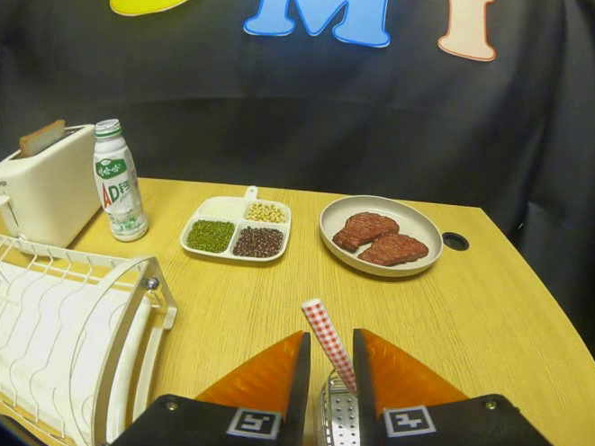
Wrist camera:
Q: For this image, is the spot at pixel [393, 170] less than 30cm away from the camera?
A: no
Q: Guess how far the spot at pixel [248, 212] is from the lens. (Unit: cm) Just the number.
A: 48.2
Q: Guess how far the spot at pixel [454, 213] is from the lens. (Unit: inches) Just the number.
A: 22.8
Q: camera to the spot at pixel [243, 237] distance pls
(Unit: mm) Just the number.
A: 421
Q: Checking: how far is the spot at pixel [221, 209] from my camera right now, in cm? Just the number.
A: 47.6
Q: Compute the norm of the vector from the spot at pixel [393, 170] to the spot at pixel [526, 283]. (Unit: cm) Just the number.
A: 45.0
